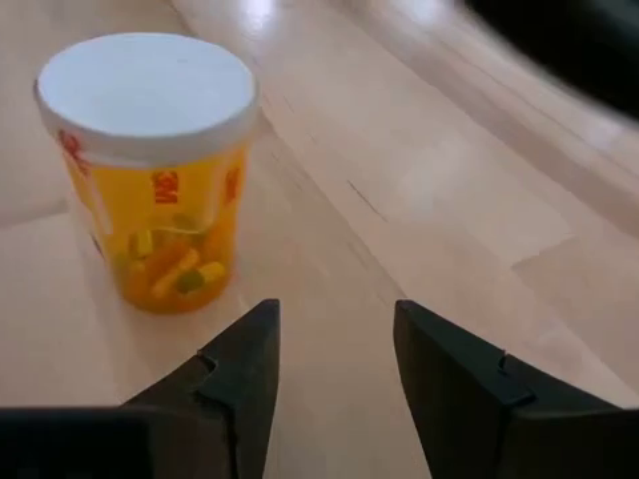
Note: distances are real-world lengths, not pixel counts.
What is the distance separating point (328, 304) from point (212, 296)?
36 mm

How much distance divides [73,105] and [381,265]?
10.4 centimetres

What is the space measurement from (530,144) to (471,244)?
90 millimetres

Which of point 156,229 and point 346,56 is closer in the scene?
point 156,229

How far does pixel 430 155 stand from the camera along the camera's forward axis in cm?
20.1

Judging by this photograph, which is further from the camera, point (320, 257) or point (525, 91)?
point (525, 91)

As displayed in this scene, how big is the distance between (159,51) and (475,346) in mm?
89

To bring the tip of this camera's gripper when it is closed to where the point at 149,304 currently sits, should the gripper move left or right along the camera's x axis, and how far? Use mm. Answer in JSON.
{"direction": "left", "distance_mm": 54}

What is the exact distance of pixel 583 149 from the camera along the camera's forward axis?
0.224m

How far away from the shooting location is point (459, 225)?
169 millimetres

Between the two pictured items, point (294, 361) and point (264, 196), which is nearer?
point (294, 361)

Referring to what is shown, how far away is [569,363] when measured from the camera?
132mm

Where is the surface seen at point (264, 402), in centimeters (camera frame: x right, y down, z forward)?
(-1.0, 3.1, 8.0)

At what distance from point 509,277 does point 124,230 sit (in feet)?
0.416

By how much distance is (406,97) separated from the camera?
0.236 metres

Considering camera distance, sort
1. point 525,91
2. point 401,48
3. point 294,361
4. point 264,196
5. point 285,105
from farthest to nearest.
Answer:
point 401,48 > point 525,91 > point 285,105 > point 264,196 > point 294,361

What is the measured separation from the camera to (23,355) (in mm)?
108

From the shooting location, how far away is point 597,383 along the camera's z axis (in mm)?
129

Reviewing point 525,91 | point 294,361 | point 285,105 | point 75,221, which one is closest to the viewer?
point 294,361

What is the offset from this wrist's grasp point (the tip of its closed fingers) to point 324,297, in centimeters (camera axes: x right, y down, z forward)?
(-0.4, -0.1, 2.6)

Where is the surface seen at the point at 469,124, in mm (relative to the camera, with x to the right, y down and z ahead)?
(77, -60, 225)

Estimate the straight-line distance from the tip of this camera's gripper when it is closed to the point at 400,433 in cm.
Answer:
3.4

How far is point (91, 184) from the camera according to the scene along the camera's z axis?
87 millimetres

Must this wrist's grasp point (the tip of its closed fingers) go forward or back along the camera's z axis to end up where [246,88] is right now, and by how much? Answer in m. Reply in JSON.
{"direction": "back", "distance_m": 0.023}

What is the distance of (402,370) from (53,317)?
9.6 centimetres

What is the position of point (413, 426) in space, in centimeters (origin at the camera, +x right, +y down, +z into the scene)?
(2.4, 4.9, 11.1)

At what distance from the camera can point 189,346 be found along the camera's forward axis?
0.117 metres
